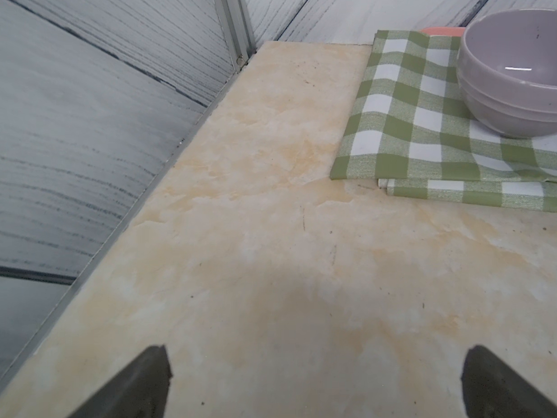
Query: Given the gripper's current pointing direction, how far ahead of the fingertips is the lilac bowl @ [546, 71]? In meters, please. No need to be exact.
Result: 0.20 m
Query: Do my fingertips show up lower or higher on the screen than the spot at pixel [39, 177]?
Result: lower
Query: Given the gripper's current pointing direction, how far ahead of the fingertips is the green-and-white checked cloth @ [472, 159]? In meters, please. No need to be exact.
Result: 0.14 m
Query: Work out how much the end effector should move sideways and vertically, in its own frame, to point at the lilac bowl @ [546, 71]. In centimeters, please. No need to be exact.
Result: right: 21 cm and up: 5 cm
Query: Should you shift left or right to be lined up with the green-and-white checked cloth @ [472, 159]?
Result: right
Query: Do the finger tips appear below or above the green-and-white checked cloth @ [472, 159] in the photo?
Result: below
